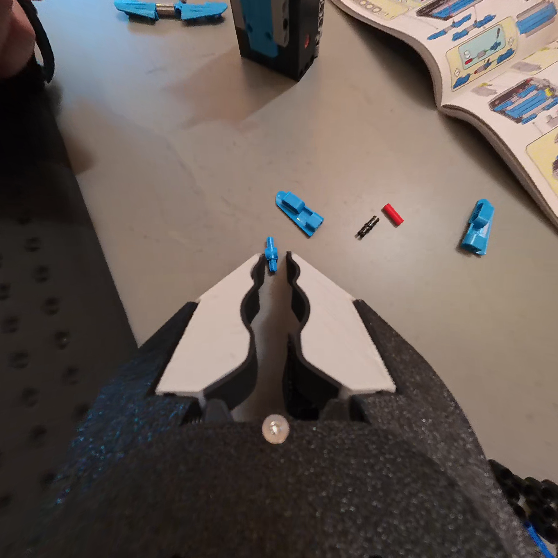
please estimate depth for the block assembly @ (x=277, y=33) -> roughly 15.4 cm
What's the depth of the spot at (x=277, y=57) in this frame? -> roughly 17.6 cm
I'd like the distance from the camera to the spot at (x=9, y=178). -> roughly 15.5 cm
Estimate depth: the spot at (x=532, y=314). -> roughly 14.0 cm
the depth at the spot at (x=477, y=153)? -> roughly 16.4 cm
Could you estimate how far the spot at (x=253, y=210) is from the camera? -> roughly 16.4 cm
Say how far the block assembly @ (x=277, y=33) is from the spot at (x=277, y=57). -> roughly 2.2 cm
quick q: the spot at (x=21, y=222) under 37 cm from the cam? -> yep
